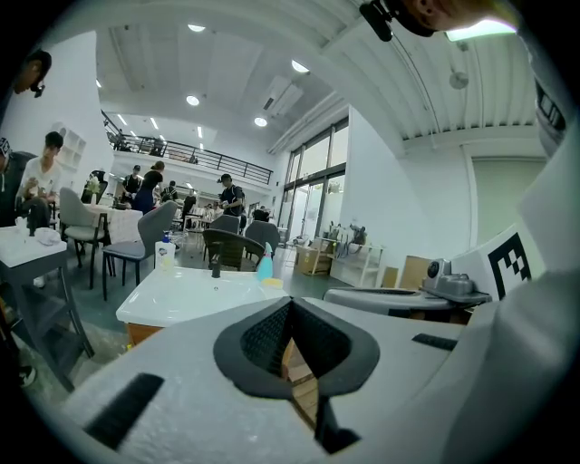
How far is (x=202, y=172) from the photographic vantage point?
4954mm

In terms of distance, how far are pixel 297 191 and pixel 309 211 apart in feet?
3.909

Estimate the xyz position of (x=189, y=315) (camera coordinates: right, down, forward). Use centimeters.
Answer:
(-30.3, 26.3, 32.1)

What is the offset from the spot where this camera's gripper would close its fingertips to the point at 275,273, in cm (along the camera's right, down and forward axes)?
(-25.8, 69.0, 214.8)

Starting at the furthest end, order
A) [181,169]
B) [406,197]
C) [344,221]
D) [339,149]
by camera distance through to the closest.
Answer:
[181,169] > [339,149] > [344,221] > [406,197]

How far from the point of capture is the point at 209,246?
91.7 centimetres

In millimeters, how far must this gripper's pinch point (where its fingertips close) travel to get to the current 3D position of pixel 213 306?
478

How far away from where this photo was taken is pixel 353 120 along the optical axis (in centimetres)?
276.1

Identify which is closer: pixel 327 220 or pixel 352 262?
pixel 352 262

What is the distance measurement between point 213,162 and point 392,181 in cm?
657.6

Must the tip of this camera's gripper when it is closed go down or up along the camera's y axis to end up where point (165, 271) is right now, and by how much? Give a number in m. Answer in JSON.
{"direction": "down", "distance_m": 0.134}

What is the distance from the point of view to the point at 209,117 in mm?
4615

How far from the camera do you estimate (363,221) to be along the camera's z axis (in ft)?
7.958

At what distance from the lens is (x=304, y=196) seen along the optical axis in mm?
4734

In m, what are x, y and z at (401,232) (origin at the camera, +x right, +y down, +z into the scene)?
(1.758, 0.046, 1.821)

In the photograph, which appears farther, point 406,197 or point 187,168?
point 187,168

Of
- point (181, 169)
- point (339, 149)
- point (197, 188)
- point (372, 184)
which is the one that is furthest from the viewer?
point (197, 188)

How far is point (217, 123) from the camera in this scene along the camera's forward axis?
4.902m

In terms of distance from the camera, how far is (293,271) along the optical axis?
256.1cm

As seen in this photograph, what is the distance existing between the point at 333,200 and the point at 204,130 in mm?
6421

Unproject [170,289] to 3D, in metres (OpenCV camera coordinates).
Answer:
(-0.457, 0.231, 0.404)

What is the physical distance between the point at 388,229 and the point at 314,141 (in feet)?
14.114

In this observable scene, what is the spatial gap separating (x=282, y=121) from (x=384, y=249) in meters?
6.071

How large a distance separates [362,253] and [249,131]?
6.985 metres

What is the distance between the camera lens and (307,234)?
13.778 feet

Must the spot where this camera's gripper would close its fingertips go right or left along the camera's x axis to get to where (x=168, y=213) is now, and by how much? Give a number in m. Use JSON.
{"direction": "left", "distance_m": 0.864}

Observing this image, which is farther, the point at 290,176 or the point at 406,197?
the point at 290,176
